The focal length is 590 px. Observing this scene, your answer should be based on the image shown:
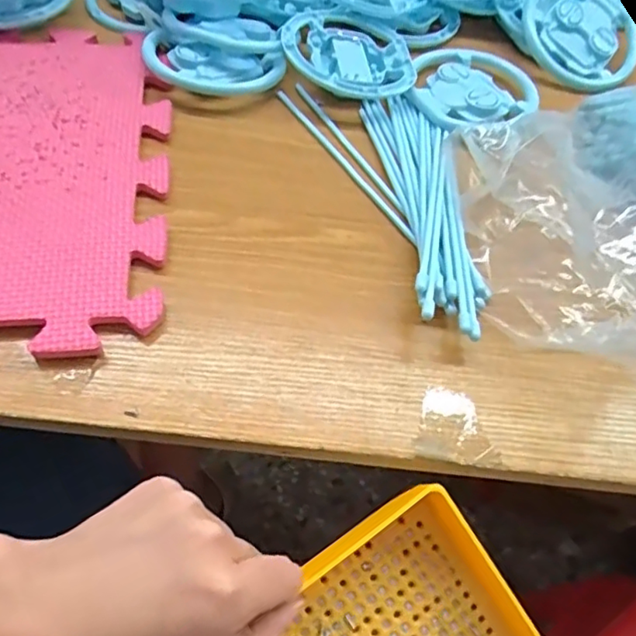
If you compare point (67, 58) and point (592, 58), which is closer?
point (67, 58)

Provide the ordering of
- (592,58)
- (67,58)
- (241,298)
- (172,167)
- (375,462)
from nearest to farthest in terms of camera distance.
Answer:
(375,462) → (241,298) → (172,167) → (67,58) → (592,58)

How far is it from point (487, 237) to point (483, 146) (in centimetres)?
7.0

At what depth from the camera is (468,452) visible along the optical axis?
0.295 m

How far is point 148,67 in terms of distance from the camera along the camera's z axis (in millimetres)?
426

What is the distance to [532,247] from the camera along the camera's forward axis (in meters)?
0.378

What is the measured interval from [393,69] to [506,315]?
0.228 metres

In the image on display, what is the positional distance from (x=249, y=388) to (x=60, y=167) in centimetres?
19.1

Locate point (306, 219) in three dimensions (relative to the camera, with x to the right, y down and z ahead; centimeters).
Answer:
(-0.7, -6.4, 37.7)

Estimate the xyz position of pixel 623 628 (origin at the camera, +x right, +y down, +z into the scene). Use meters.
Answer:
(0.267, 0.272, 0.512)

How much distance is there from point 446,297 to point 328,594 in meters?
0.168

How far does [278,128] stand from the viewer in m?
0.428

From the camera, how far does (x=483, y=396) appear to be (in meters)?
0.316

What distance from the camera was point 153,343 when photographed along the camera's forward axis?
0.314m

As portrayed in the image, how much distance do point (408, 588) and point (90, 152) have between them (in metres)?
0.321

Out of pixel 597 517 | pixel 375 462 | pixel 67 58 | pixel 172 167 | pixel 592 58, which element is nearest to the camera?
pixel 375 462

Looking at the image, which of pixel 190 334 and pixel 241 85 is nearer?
pixel 190 334

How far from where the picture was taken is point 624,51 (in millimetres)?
495

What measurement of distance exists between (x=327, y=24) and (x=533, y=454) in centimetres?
36.2

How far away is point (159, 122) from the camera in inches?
16.03

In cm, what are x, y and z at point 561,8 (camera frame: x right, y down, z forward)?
(20.4, -26.0, 49.2)

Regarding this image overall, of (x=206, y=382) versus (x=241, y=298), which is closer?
(x=206, y=382)

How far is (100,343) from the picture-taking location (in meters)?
0.304
